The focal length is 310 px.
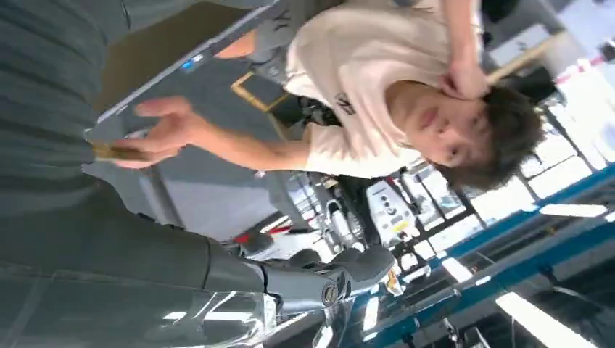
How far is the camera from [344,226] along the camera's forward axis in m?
1.890

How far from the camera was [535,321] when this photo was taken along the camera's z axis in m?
2.431

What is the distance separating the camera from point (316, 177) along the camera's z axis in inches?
80.52

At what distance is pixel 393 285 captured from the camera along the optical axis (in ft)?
6.249

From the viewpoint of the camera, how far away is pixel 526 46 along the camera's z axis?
7.106 ft

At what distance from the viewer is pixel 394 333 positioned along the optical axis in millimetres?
3721

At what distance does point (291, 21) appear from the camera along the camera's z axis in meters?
0.860

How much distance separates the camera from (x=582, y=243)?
10.597ft
